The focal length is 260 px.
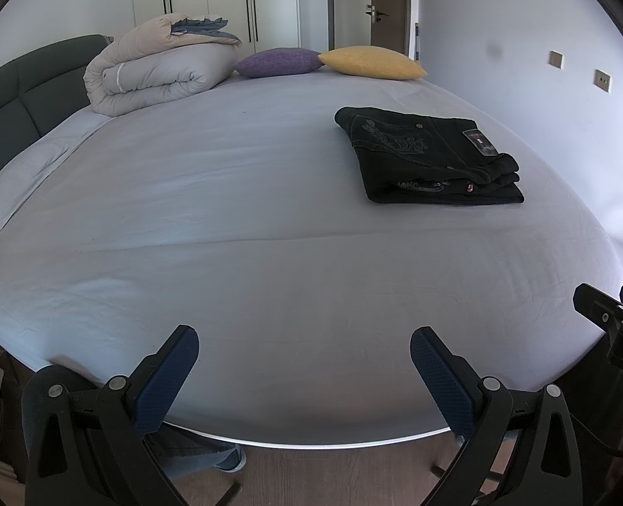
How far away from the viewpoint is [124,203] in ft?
1.071

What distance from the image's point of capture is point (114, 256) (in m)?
0.251

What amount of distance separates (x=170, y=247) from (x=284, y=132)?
343 millimetres

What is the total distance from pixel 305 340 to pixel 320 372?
1.17 inches

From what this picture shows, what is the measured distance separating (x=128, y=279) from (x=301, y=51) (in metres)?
1.143

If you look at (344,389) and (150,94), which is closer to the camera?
(344,389)

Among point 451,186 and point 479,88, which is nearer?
point 451,186

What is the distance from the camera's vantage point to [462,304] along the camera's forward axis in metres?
0.219

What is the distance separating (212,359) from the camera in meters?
0.181

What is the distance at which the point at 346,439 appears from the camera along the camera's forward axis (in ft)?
0.468

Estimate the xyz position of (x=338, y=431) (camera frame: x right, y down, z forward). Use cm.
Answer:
(1.9, 12.4, 14.7)

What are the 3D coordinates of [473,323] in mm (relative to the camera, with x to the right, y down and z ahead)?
(155, 66, 204)

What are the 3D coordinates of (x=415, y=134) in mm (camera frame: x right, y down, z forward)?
(175, -199, 374)

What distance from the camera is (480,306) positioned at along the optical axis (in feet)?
0.708

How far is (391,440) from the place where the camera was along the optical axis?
140 mm

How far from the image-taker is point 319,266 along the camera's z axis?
249 mm

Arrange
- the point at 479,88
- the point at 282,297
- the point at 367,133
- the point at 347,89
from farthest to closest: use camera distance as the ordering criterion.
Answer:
the point at 479,88 > the point at 347,89 > the point at 367,133 > the point at 282,297

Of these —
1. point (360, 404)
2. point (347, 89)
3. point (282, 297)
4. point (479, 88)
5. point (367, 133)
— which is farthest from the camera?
point (479, 88)

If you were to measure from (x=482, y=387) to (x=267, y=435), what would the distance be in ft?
0.474

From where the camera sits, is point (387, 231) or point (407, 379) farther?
point (387, 231)

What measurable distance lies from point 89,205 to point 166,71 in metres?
0.744

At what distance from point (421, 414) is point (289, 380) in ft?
0.342

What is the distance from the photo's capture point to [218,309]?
21.3 cm
